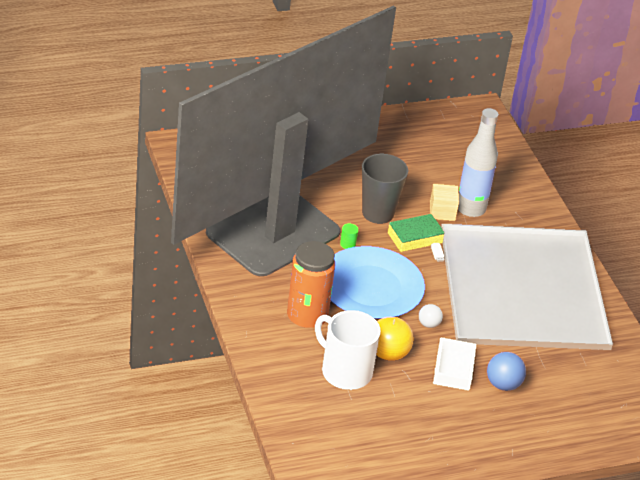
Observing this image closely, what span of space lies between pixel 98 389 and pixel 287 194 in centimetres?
90.4

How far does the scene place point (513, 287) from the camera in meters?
3.301

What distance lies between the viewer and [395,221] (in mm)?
3373

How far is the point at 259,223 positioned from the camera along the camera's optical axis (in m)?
3.356

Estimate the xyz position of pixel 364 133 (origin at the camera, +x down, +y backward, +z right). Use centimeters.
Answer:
(-20.4, -337.9, 8.5)

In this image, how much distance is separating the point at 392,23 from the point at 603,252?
1417 mm

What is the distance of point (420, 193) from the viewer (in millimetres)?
3487

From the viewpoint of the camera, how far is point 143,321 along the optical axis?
12.798 ft

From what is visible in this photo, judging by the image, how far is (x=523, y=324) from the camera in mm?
3228

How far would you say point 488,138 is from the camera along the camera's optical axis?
131.51 inches

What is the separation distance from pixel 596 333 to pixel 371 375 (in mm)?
446

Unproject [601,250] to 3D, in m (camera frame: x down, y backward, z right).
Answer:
(0.027, -4.463, 0.711)

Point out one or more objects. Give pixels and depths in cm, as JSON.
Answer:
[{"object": "cup", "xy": [382, 186], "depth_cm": 332.8}, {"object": "jar", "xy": [311, 283], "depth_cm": 309.1}]

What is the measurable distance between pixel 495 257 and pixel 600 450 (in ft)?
1.629

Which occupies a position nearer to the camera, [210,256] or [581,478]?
[581,478]

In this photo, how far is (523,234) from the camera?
3419mm

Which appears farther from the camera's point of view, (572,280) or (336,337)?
(572,280)
